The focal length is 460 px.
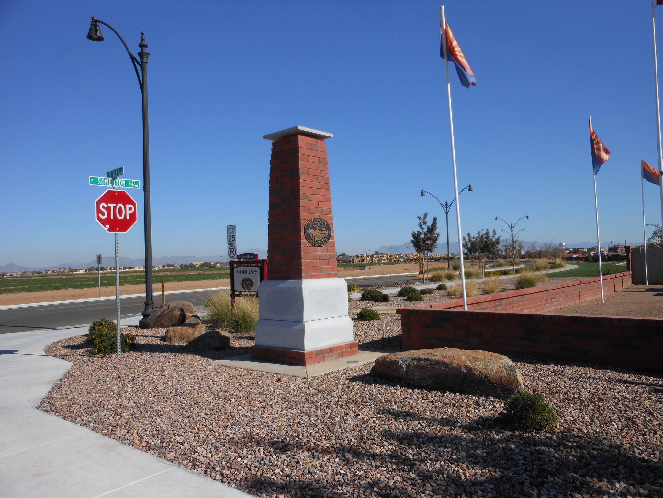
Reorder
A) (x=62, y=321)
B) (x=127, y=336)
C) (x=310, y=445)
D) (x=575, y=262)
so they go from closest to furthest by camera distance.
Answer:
1. (x=310, y=445)
2. (x=127, y=336)
3. (x=62, y=321)
4. (x=575, y=262)

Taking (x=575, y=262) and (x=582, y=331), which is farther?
(x=575, y=262)

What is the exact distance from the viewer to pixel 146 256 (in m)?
13.2

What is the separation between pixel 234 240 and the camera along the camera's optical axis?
17234 mm

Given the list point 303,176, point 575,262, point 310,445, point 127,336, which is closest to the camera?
point 310,445

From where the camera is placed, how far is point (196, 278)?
61406 mm

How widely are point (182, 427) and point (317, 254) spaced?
357 cm

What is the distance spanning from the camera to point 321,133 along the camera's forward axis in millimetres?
7691

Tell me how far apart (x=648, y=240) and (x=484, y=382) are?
57709mm

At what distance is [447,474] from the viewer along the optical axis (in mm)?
3398

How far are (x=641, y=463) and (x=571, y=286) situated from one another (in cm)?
1182

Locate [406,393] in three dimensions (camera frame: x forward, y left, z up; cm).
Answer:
(542, -88, -170)

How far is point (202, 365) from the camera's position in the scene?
24.9 feet

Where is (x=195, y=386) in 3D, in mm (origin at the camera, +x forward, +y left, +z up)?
(6234, 1845, -1872)

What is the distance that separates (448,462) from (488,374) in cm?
181

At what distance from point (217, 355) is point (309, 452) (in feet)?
16.2

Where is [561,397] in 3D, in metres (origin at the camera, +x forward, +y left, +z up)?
(5.02, -2.52, -1.63)

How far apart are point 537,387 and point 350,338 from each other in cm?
323

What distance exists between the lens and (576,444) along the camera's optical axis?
378 centimetres

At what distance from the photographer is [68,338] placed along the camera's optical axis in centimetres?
1164

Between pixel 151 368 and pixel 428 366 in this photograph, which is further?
pixel 151 368

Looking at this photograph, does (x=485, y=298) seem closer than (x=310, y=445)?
No

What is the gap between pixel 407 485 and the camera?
10.8ft
